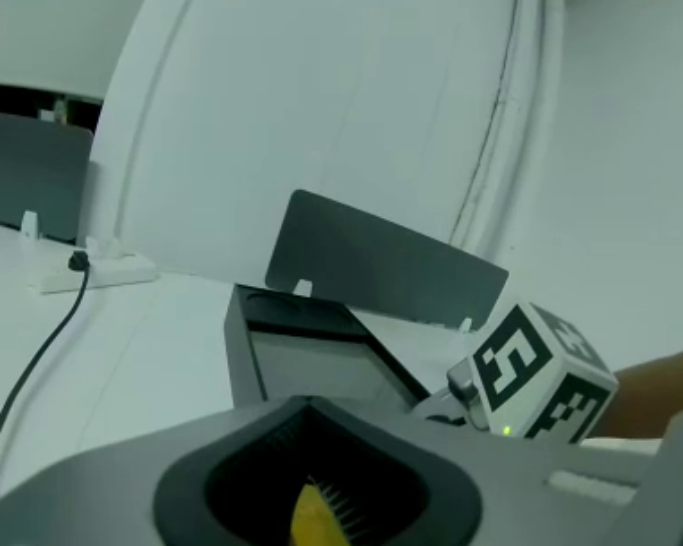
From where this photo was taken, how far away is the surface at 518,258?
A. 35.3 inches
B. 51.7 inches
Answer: A
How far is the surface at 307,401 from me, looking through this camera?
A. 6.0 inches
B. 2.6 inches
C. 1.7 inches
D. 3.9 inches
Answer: D
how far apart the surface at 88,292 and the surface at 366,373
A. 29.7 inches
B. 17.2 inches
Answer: B
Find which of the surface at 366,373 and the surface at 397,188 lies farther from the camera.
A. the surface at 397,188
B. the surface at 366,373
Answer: A
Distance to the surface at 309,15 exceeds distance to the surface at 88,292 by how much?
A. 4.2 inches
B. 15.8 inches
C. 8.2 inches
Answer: C
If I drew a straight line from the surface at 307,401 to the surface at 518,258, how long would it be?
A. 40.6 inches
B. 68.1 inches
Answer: A
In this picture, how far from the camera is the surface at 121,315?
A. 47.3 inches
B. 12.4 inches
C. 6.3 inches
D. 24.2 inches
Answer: B
